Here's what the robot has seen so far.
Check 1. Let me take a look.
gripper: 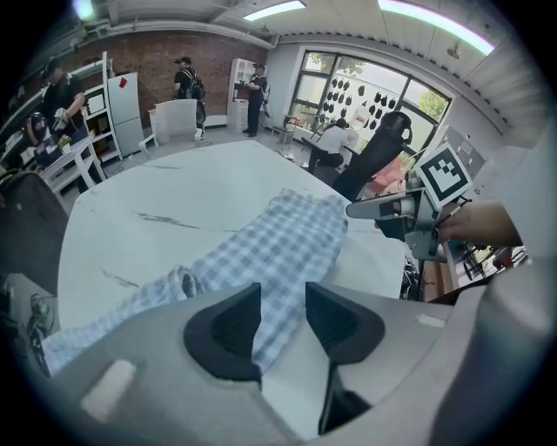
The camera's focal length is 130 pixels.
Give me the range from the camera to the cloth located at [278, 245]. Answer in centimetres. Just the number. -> 21.7
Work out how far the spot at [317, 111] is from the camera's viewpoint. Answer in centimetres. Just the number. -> 282.6
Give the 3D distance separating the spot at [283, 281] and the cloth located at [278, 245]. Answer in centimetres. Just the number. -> 6.1
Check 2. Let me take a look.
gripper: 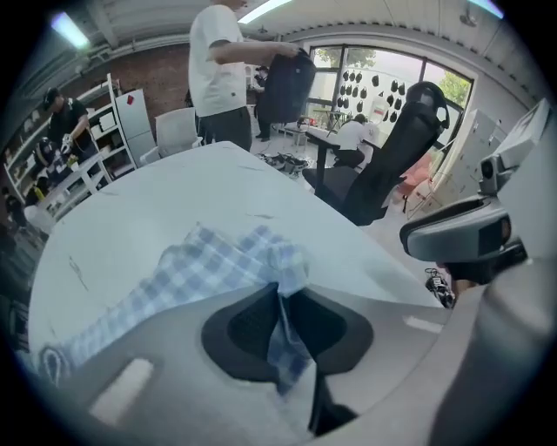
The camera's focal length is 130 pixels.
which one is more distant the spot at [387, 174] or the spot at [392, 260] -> spot at [387, 174]
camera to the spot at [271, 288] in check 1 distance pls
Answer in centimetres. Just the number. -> 16.7
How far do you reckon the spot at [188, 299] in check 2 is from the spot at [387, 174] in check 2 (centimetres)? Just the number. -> 71.7
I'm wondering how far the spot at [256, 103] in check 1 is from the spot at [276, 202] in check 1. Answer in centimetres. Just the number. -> 348.2
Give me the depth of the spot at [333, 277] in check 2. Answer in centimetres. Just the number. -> 12.1
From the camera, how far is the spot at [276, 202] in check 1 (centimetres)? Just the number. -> 28.3
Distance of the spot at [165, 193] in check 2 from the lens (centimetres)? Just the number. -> 18.8
